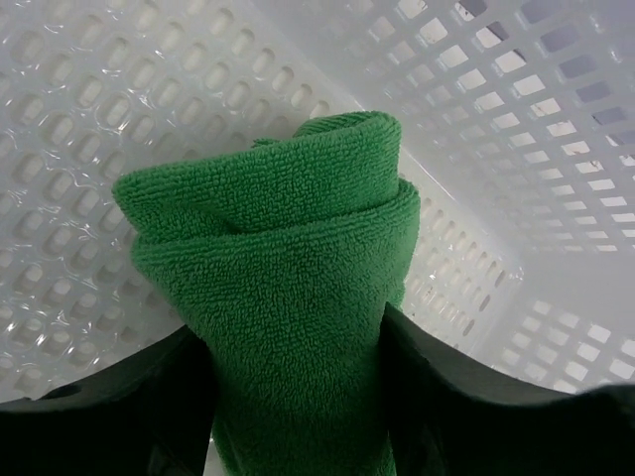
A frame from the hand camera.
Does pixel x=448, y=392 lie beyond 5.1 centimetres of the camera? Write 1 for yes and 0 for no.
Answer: 1
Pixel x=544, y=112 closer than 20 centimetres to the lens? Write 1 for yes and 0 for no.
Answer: 1
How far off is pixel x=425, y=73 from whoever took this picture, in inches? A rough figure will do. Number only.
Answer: 5
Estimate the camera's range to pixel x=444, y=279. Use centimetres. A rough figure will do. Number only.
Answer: 19
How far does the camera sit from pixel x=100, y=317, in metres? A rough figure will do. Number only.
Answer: 0.14
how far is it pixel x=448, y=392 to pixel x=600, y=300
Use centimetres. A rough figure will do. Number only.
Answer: 15
